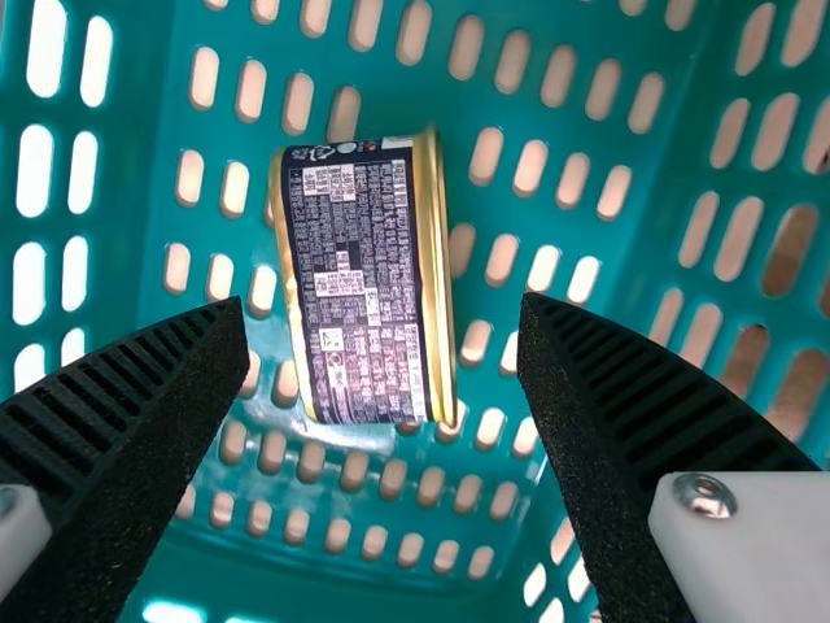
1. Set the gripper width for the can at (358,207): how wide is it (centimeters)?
Around 5.1 centimeters
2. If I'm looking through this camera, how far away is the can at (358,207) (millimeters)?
Around 147 millimeters
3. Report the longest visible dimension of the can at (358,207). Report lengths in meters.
Around 0.089 meters
